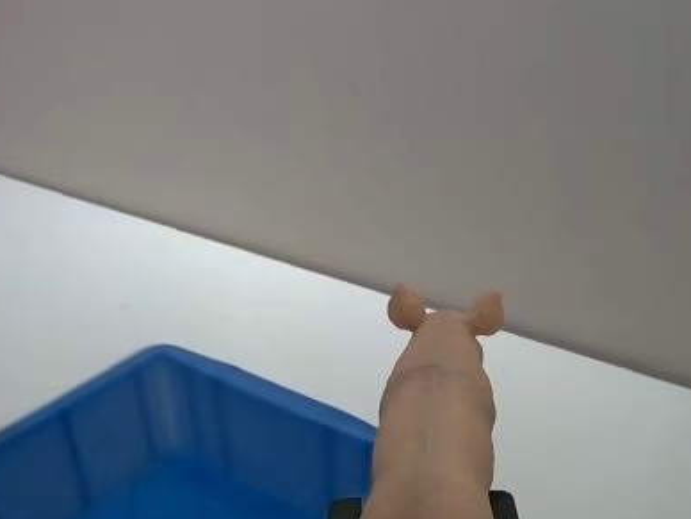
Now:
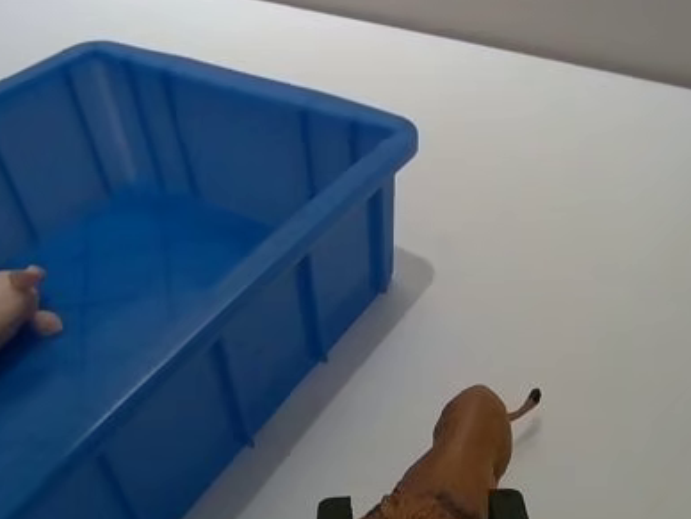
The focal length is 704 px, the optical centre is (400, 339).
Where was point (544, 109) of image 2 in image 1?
[531, 392]
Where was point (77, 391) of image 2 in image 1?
out of view
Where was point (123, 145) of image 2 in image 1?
[173, 423]
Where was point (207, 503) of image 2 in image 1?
out of view
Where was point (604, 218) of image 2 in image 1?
[578, 510]
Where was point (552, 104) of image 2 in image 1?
[539, 386]
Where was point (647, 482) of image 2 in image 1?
out of view
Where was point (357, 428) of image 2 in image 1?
out of view
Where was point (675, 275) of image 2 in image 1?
out of view
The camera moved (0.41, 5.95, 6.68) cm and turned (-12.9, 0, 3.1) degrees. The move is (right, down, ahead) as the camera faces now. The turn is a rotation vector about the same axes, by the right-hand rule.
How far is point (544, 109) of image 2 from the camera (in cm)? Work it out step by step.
In image 1: (531, 392)
Lens distortion: small
Without the rotation = (531, 392) rotated by (12.9, 0, -3.1) degrees = (531, 225)
Parallax in y = 225 − 109 = 116 px
Pixels from centre = 225 − 339 = -114 px
Depth = (focal length × move down − pixels from centre × move ahead) / parallax = (704 × 5.95 − (-114) × 6.68) / 116 = (4188.8 − (-761.52)) / 116 = 4950.32 / 116 = 42.7 cm
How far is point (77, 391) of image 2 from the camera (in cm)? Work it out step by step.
In image 1: out of view, so can't triangulate
Depth ≈ 26.7 cm
